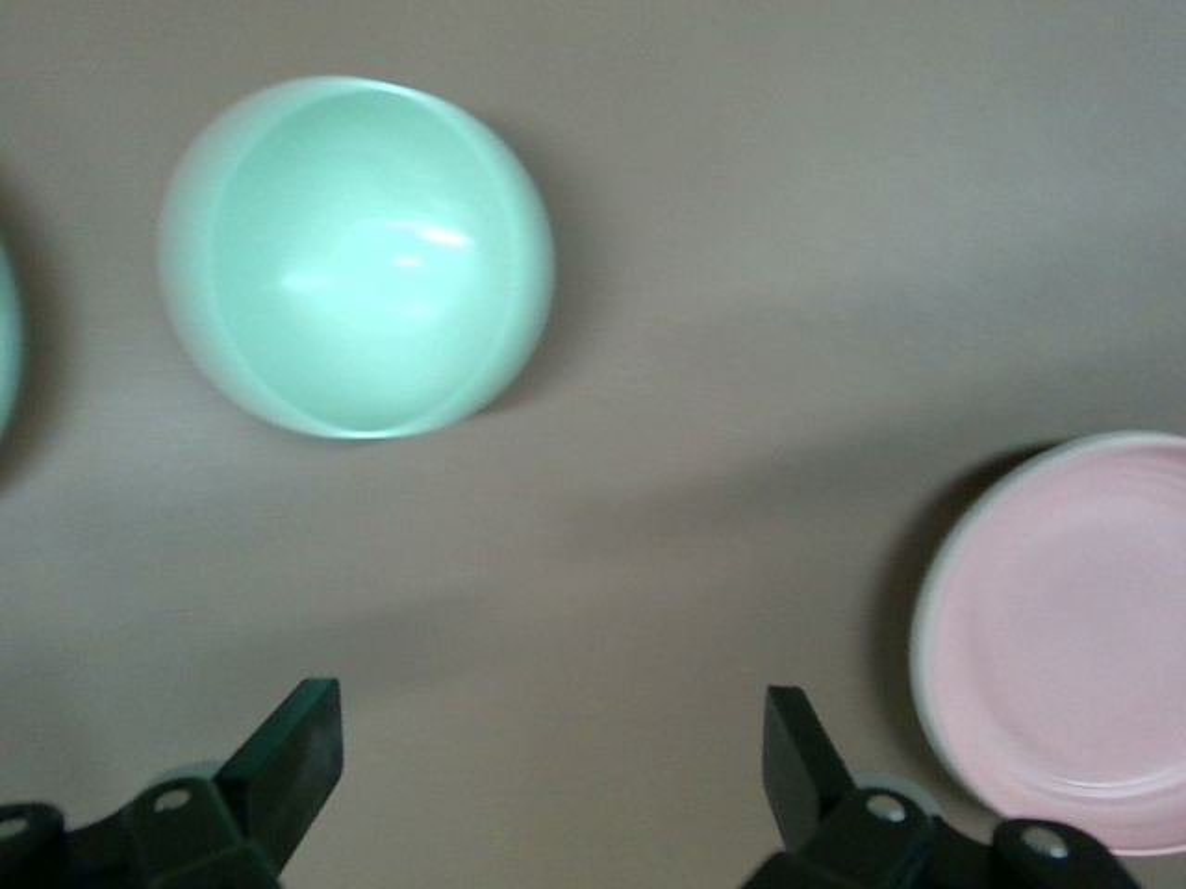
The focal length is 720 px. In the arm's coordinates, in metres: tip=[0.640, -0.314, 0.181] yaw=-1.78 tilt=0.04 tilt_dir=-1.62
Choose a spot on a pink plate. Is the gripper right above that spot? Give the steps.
Pink plate: pixel (1047, 647)
Going straight down, the gripper lands at: (561, 552)
Gap right in the image: about 0.237 m
Gap up in the image: about -0.053 m
Image right, in the arm's axes = (cos(yaw), sin(yaw)) = (cos(-1.78), sin(-1.78)) = (-0.208, -0.978)
Image up, in the arm's axes = (-sin(yaw), cos(yaw)) = (0.978, -0.208)
Move = gap right * image right + gap up * image up = 0.237 * (-0.208, -0.978) + (-0.053) * (0.978, -0.208) = (-0.101, -0.221) m
Goal = tip + move = (0.640, -0.314) + (-0.101, -0.221) = (0.539, -0.535) m
Distance to move = sqrt((-0.101)^2 + (-0.221)^2) = 0.243 m
Lined up (within 0.02 m)? 0.243 >= 0.02, so no
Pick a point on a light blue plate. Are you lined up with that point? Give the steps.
Light blue plate: pixel (356, 241)
Going straight down, the gripper lands at: (561, 552)
Gap right in the image: about -0.086 m
Gap up in the image: about 0.143 m
Image right, in the arm's axes = (cos(yaw), sin(yaw)) = (cos(-1.78), sin(-1.78)) = (-0.208, -0.978)
Image up, in the arm's axes = (-sin(yaw), cos(yaw)) = (0.978, -0.208)
Move = gap right * image right + gap up * image up = -0.086 * (-0.208, -0.978) + 0.143 * (0.978, -0.208) = (0.158, 0.054) m
Goal = tip + move = (0.640, -0.314) + (0.158, 0.054) = (0.798, -0.260) m
Distance to move = sqrt(0.158^2 + 0.054^2) = 0.167 m
Lined up (within 0.02 m)? 0.167 >= 0.02, so no
